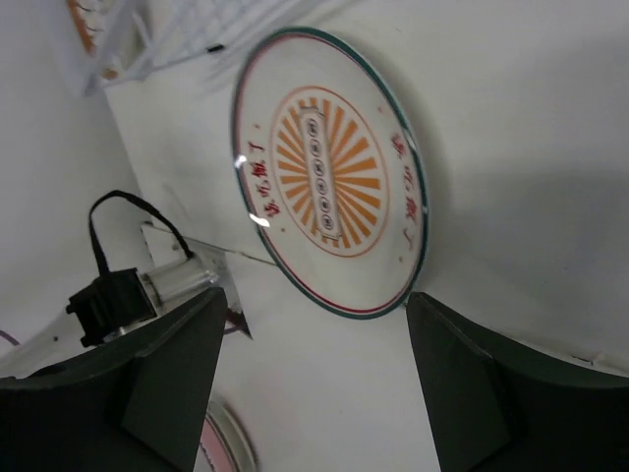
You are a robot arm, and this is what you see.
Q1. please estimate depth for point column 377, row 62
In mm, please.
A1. ~218 mm.

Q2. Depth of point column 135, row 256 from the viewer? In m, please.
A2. ~0.836 m.

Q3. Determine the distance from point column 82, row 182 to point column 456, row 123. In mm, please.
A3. ~780 mm.

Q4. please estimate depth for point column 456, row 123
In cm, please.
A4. ~19.5 cm.

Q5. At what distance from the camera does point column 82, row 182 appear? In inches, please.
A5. ~29.7 in.

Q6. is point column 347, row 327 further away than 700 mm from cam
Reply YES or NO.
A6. NO.

